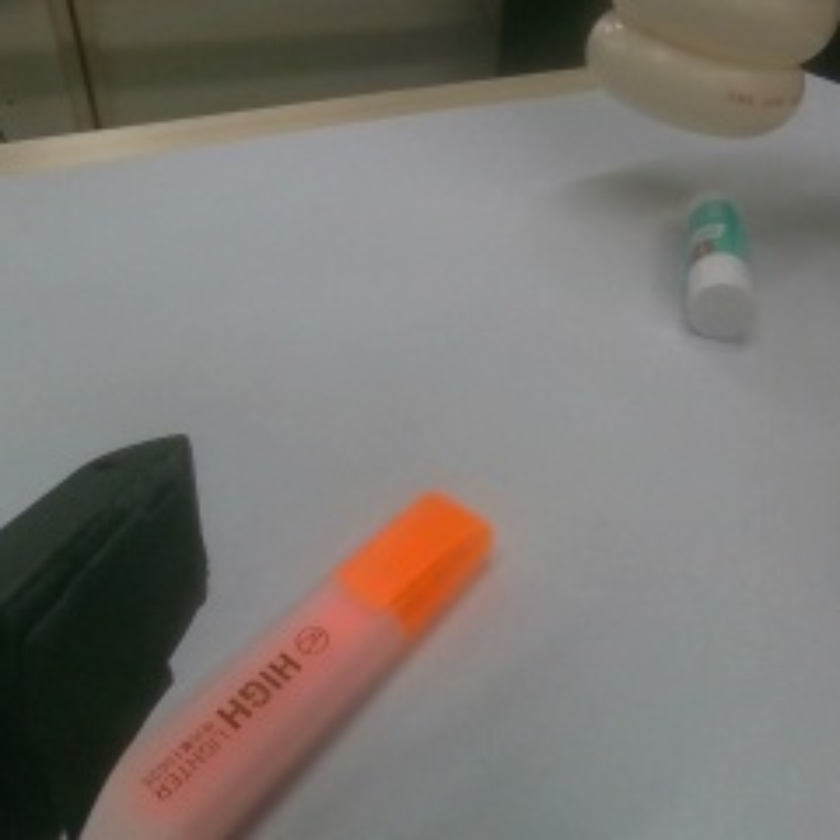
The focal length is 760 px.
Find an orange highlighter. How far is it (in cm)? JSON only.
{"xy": [197, 771], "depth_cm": 14.7}
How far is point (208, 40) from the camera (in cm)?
141.6
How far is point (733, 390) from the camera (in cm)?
28.1
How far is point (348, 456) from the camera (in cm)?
23.6
